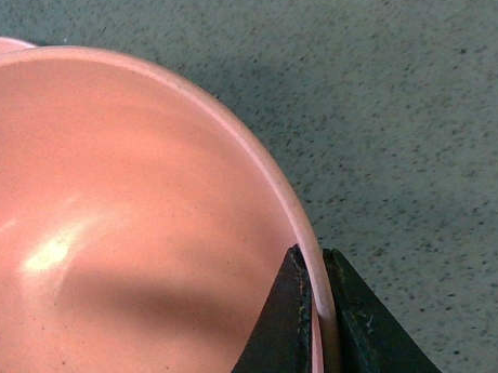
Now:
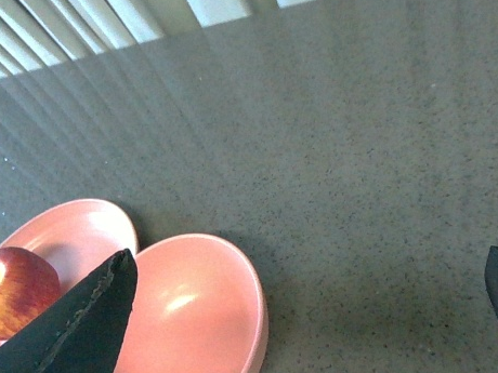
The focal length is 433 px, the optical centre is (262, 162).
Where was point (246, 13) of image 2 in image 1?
out of view
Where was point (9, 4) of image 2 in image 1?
out of view
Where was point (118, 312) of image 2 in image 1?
on the gripper
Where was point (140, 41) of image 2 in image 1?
out of view
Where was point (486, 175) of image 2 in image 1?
out of view
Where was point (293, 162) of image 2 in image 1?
[350, 38]
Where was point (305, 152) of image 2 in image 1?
[371, 25]
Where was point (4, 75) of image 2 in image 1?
out of view
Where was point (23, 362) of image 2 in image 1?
on the gripper
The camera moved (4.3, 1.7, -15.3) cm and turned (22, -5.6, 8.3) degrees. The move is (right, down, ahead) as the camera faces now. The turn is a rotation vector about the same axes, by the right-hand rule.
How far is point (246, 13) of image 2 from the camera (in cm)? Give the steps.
Match in image 1: out of view, so can't triangulate
Estimated depth ≈ 61.8 cm
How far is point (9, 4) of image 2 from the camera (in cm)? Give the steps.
Match in image 1: out of view, so can't triangulate
Estimated depth ≈ 67.7 cm
